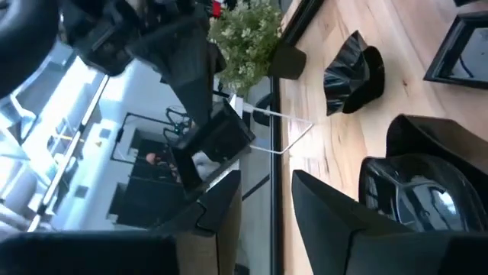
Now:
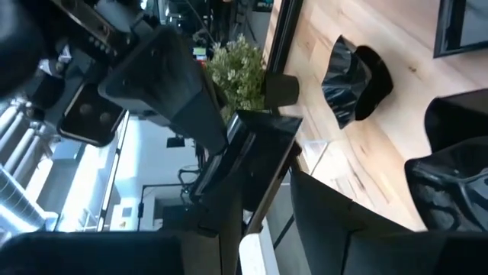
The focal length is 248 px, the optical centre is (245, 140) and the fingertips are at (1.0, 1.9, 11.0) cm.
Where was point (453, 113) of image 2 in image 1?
[411, 130]
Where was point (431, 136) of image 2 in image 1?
[390, 143]
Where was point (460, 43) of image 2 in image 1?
[448, 74]
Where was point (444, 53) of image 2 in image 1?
[433, 78]
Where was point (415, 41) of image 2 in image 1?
[416, 58]
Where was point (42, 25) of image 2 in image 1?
out of view
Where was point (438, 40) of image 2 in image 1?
[433, 64]
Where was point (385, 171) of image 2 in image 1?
[349, 161]
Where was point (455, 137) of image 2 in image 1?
[407, 149]
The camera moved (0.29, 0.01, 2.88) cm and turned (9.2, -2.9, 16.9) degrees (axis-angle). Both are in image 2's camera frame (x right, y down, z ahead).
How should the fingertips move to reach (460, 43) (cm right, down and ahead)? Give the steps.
Match in image 1: (448, 74)
Lens distortion: small
Corrected for the turn = (448, 74) rotated by (-9.2, 2.9, -16.9) degrees = (437, 56)
Disparity in x = 437 - 460 = -23 px
Pixels from centre = 437 - 245 = 192 px
Depth = (focal length · move right - pixels from centre · move ahead) / disparity = (248 · 0.29 - 192 · 2.88) / (-23) = (71.92 - 552.96) / (-23) = -481.04 / (-23) = 20.9 cm
Right of the camera ≈ 18.4 cm
Down from the camera ≈ -8.2 cm
Offset = (right, down, depth) - fingertips = (18.4, -8.2, 20.9) - (1.0, 1.9, 11.0) = (17.4, -10.1, 9.9) cm
Would closing now pinch that exact spot? no
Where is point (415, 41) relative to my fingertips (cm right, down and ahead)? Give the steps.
Match in image 1: (416, 58)
Lens distortion: small
Corrected for the turn = (416, 58) rotated by (-9.2, 2.9, -16.9) degrees = (400, 52)
Disparity in x = 400 - 415 = -15 px
Pixels from centre = 400 - 245 = 155 px
Depth = (focal length · move right - pixels from centre · move ahead) / disparity = (248 · 0.29 - 155 · 2.88) / (-15) = (71.92 - 446.4) / (-15) = -374.48 / (-15) = 25.0 cm
Right of the camera ≈ 17.4 cm
Down from the camera ≈ -10.0 cm
Offset = (right, down, depth) - fingertips = (17.4, -10.0, 25.0) - (1.0, 1.9, 11.0) = (16.4, -11.9, 14.0) cm
Would closing now pinch that exact spot? no
